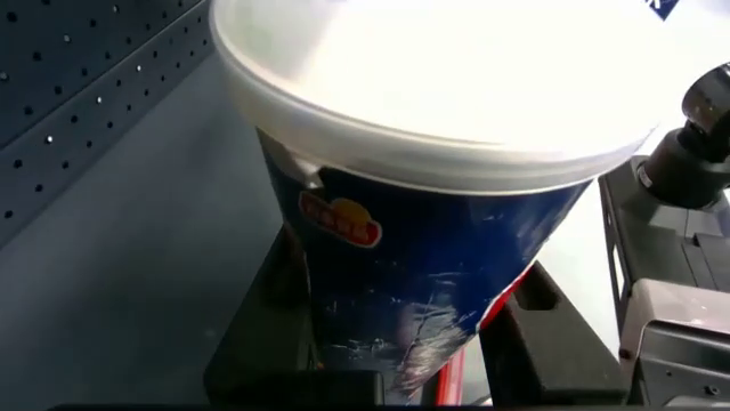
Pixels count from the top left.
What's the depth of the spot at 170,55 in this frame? roughly 371 mm
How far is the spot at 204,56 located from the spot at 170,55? roughly 50 mm
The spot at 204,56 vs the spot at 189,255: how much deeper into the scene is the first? roughly 161 mm
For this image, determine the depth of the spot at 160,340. roughly 219 mm
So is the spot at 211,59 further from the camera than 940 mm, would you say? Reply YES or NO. NO
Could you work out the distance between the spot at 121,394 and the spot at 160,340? roughly 31 mm
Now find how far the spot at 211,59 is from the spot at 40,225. roughly 240 mm
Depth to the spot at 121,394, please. roughly 200 mm
